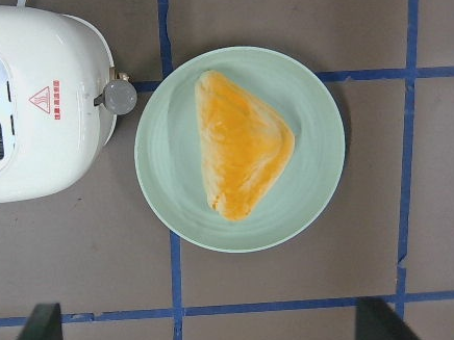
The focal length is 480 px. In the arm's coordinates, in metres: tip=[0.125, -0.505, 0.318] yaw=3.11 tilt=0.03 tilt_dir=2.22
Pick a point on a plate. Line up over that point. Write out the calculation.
Plate: pixel (313, 188)
Spot straight below the gripper: (176, 157)
Error right in the image ≈ 0.136 m
Error up in the image ≈ -0.033 m
Image right, in the arm's axes = (cos(yaw), sin(yaw)) = (cos(3.11), sin(3.11)) = (-1.000, 0.032)
Image up, in the arm's axes = (-sin(yaw), cos(yaw)) = (-0.032, -1.000)
Move = error right × image right + error up × image up = 0.136 × (-1.000, 0.032) + (-0.033) × (-0.032, -1.000) = (-0.135, 0.037) m
Goal = tip + move = (0.125, -0.505) + (-0.135, 0.037) = (-0.010, -0.468) m
Length of the move = √((-0.135)² + 0.037²) = 0.140 m
Already lined up (within 0.02 m)? 0.140 ≥ 0.02, so no
